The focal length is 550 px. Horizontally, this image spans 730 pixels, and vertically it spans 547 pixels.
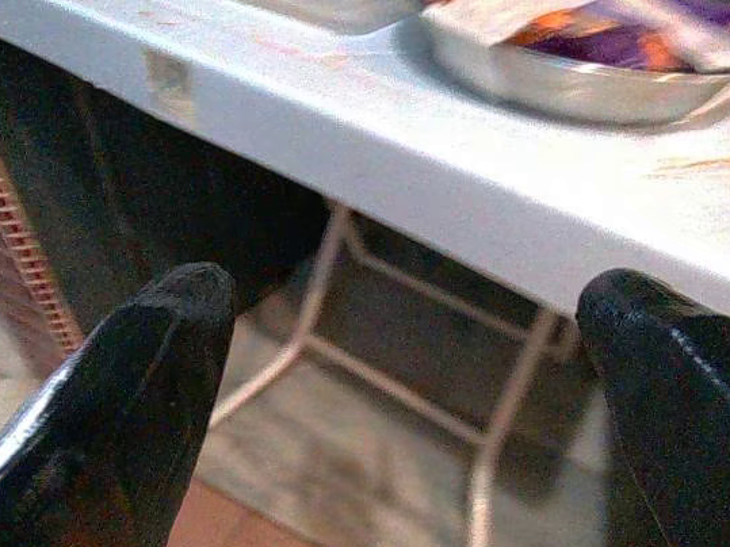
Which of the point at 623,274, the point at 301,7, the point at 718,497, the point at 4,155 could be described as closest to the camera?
the point at 718,497

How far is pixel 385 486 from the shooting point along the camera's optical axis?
909 mm

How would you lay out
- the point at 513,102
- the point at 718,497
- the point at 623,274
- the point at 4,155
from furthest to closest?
the point at 4,155 → the point at 513,102 → the point at 623,274 → the point at 718,497

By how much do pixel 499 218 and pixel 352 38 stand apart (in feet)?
0.47

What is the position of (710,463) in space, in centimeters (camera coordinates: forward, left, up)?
(6.6, -4.1, -2.2)

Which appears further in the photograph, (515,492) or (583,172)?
(515,492)

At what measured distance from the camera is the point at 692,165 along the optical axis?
0.698 ft

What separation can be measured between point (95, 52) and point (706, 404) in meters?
0.33

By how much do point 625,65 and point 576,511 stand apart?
2.777ft

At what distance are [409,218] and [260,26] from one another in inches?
5.73

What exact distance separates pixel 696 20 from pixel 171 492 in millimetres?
284

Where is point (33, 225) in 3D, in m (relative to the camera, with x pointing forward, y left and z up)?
(0.681, 0.409, 0.059)

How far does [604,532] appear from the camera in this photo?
0.87m

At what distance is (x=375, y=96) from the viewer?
0.784 ft

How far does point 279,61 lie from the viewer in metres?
0.26

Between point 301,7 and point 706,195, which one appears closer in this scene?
point 706,195

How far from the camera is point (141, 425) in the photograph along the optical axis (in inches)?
2.50

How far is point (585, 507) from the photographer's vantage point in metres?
0.90

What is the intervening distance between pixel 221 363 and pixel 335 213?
744 mm

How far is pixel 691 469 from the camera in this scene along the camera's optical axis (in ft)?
0.23

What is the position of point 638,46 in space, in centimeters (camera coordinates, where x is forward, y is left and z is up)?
(22.4, -11.2, 9.3)

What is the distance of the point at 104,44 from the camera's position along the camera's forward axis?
28.7 cm

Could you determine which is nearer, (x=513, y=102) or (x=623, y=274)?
(x=623, y=274)
